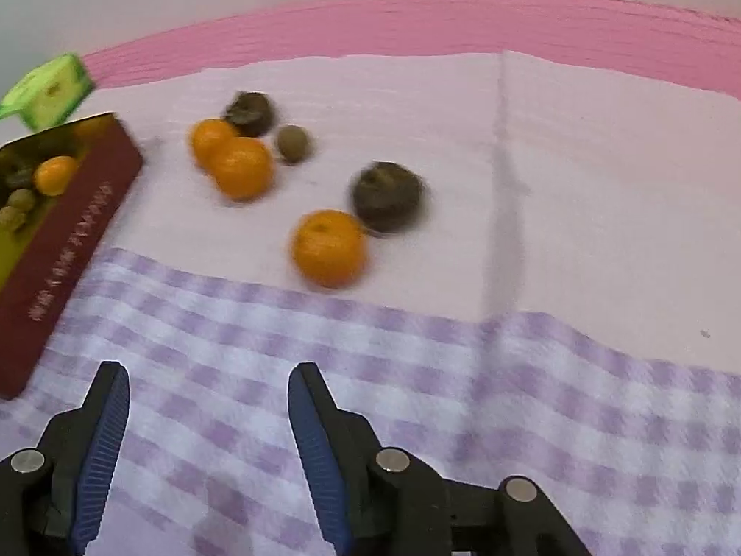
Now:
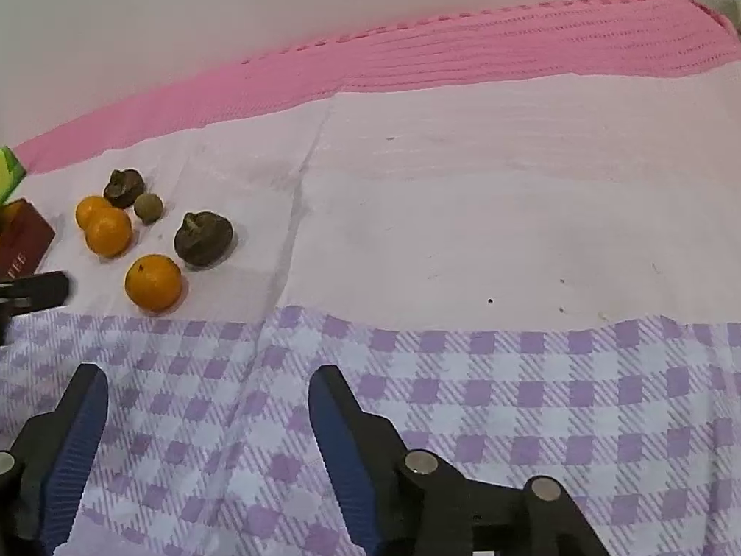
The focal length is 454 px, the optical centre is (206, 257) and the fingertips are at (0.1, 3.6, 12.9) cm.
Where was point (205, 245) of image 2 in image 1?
[400, 207]
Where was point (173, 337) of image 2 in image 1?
[358, 327]
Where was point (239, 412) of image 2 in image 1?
[484, 449]
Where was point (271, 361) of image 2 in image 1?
[525, 385]
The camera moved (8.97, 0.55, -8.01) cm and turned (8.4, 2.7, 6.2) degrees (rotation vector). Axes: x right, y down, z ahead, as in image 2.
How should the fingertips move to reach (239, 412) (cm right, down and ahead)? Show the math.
Same point in image 1: (484, 449)
Lens distortion: too large to triangulate
Depth by eye ~ 21.3 cm
Right of the camera ~ 1.6 cm
Down from the camera ~ 7.6 cm
From the fingertips = (right, down, depth) - fingertips = (1.6, 7.6, 21.3) - (0.1, 3.6, 12.9) = (1.5, 4.0, 8.4) cm
Would the fingertips close on that exact spot? no
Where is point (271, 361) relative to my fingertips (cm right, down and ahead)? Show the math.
Same point in image 1: (525, 385)
Lens distortion: too large to triangulate
Depth by eye ~ 22.0 cm
Right of the camera = (x - centre x) * depth / focal length = (271 - 206) * 22.0 / 454 = 3.1 cm
Down from the camera = (y - centre y) * depth / focal length = (361 - 257) * 22.0 / 454 = 5.0 cm
From the fingertips = (right, down, depth) - fingertips = (3.1, 5.0, 22.0) - (0.1, 3.6, 12.9) = (3.0, 1.4, 9.1) cm
Would the fingertips close on that exact spot? no
